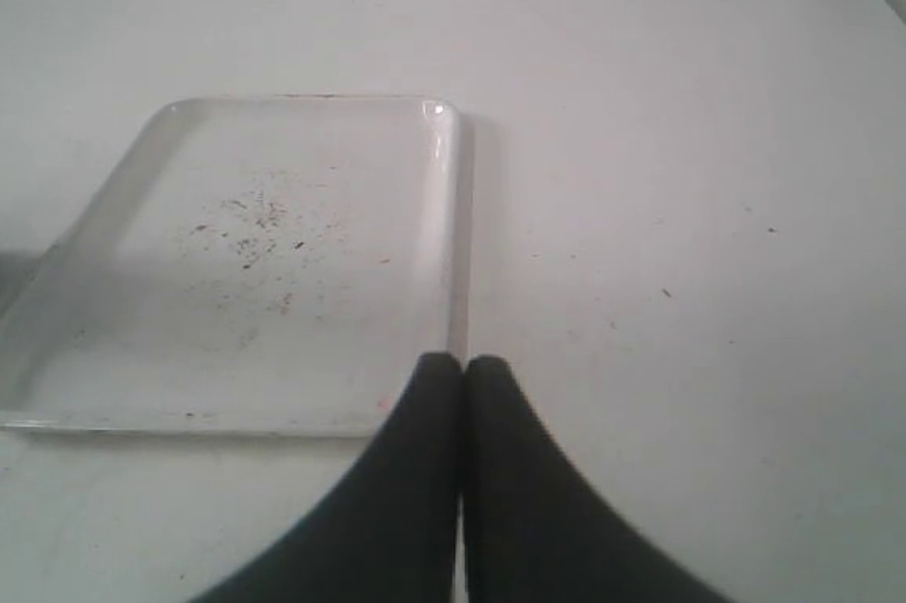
Gripper needs to go left or right to reach the tray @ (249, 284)? Measured against the claw, the tray lies left.
What is the remaining forward travel for the fingers to reach the tray in cm? The forward offset of the tray from the gripper's fingertips along the gripper's pointing direction is 23.7 cm.
